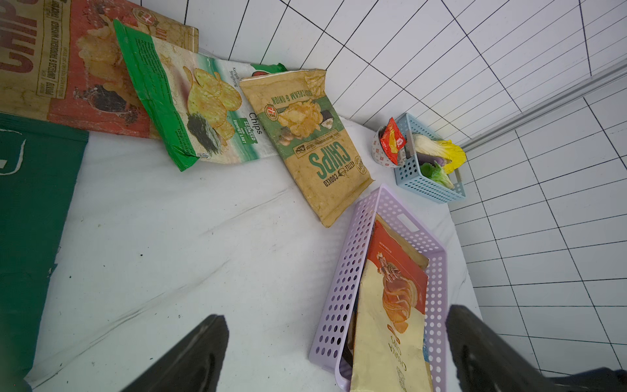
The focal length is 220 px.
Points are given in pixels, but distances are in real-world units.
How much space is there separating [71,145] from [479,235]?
1.063 metres

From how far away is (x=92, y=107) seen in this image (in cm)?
26.3

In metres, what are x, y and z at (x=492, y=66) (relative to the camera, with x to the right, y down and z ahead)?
(0.428, -0.311, 0.559)

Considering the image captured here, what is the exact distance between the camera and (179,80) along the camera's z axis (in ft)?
1.063

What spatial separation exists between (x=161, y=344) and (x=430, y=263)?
0.536 meters

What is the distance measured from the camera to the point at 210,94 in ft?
1.199

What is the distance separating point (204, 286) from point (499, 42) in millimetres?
739

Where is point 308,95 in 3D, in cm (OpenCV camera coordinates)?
(-3.4, -21.2, 48.7)

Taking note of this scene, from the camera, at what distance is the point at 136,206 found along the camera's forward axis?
264 millimetres

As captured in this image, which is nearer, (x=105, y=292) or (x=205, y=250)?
(x=105, y=292)

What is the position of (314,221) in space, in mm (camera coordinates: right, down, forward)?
(-17, 44, 422)

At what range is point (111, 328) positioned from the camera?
8.76 inches

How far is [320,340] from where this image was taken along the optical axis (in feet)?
1.083

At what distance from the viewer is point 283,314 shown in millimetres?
332

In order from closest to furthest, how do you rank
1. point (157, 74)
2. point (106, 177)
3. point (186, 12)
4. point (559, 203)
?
point (106, 177), point (157, 74), point (186, 12), point (559, 203)

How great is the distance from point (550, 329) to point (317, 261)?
0.771 metres

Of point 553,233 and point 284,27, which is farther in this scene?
point 553,233

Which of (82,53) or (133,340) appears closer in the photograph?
(133,340)

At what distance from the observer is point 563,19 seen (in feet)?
1.535

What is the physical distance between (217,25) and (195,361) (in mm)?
472

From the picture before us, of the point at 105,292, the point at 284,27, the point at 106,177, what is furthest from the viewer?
the point at 284,27

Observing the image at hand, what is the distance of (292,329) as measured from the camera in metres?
0.334

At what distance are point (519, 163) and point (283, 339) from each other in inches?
36.11
